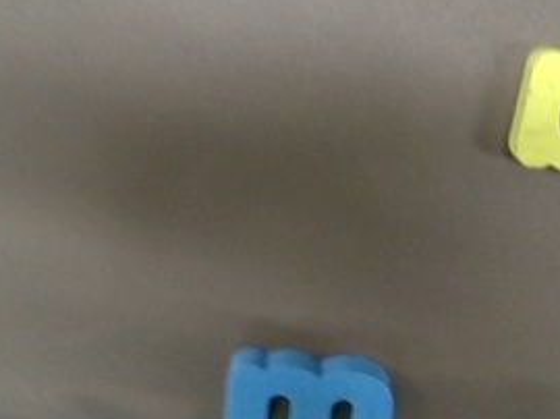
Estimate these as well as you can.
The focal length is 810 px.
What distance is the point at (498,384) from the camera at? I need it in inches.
Roughly 7.2 inches.
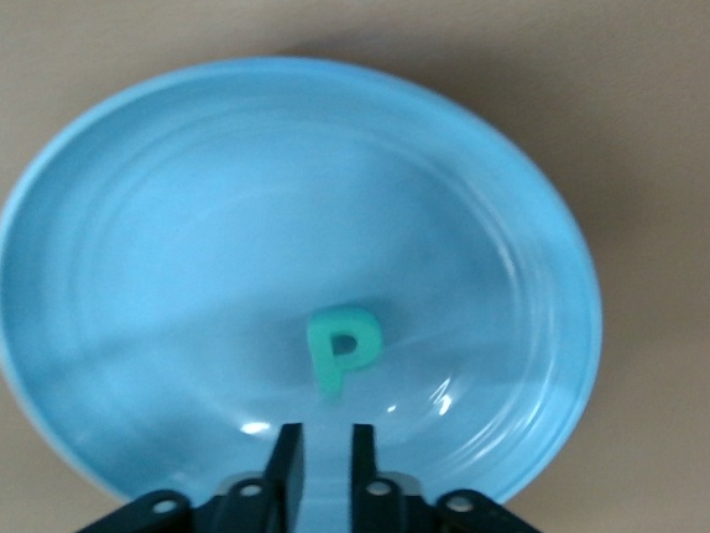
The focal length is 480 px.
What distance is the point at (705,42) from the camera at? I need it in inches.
Roughly 5.3 inches.
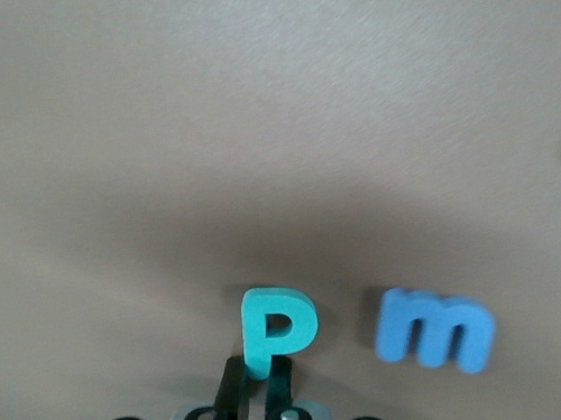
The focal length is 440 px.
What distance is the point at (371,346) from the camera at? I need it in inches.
Roughly 6.0 inches.
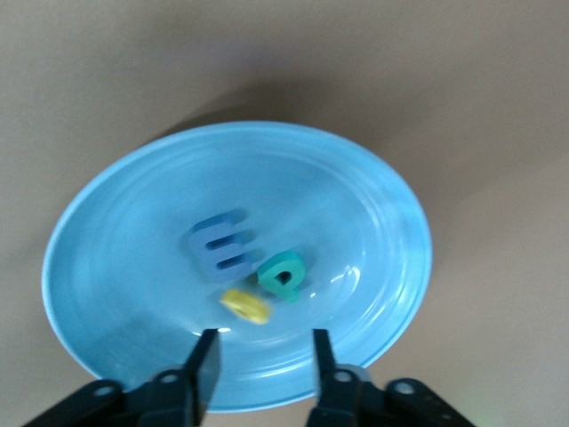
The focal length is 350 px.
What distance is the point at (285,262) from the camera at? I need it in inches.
Roughly 7.4 inches.
